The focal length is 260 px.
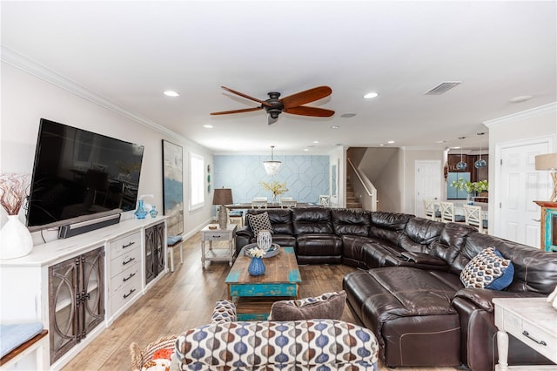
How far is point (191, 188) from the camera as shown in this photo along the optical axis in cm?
729

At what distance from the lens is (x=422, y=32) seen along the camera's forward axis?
181 centimetres

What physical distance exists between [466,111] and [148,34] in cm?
438

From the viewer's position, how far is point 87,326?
94.8 inches

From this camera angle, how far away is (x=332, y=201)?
352 inches

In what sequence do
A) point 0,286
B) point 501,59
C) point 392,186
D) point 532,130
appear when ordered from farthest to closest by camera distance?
1. point 392,186
2. point 532,130
3. point 501,59
4. point 0,286

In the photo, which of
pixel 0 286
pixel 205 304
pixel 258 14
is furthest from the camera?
pixel 205 304

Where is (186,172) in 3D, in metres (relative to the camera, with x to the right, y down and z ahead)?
(-2.40, -0.33, 6.68)

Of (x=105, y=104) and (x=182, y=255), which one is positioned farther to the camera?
(x=182, y=255)

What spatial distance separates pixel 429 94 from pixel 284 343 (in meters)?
3.30

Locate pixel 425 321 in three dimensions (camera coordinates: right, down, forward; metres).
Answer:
(1.16, 1.08, 2.03)

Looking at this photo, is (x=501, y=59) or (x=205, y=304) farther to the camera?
(x=205, y=304)

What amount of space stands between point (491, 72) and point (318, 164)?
24.0ft

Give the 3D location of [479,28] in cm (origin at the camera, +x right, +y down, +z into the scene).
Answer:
(139, -109, 177)

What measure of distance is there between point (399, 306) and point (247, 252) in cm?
191

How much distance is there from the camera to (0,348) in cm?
156

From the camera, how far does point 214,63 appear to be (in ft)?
7.55

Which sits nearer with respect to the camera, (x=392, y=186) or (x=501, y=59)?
(x=501, y=59)

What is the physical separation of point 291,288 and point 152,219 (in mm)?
2364

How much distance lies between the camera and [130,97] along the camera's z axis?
3281 mm

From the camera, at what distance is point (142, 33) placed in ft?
6.00

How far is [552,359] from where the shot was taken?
53.3 inches

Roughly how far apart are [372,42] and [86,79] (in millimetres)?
2838
